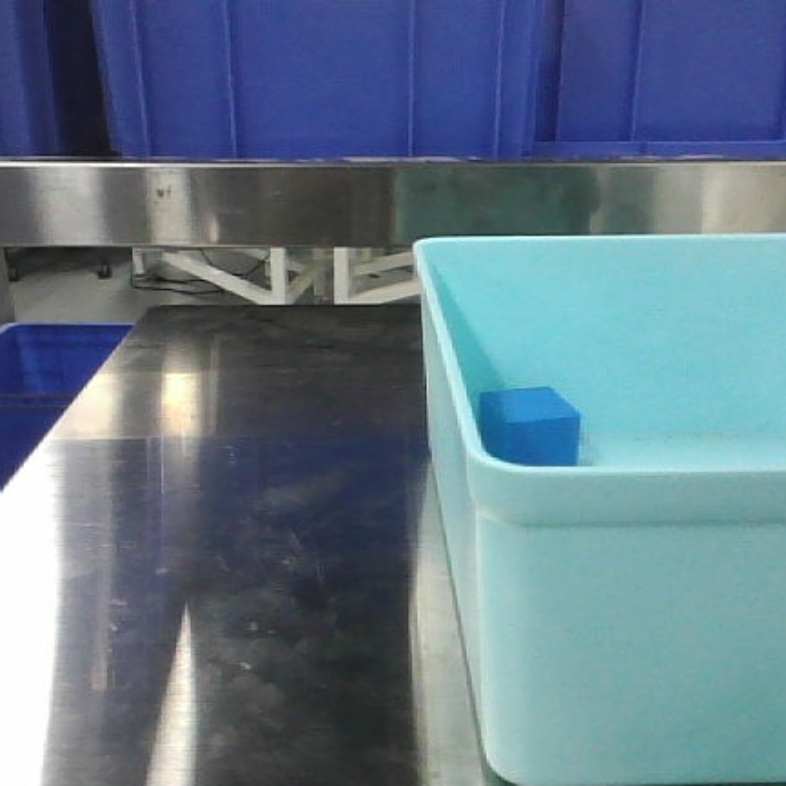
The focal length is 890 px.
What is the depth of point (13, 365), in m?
1.397
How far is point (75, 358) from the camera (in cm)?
143.9
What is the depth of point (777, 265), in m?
0.419
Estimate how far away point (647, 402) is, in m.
0.437
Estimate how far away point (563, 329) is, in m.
0.425
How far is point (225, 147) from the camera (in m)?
0.701
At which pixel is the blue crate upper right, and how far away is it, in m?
(610, 78), 0.783 m
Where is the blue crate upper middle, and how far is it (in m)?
(180, 80), 0.681 m
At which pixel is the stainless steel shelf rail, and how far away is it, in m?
(53, 204), 0.633 m
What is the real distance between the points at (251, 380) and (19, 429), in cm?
56.1
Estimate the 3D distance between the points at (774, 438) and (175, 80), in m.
0.506
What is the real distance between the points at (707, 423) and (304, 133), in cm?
40.7
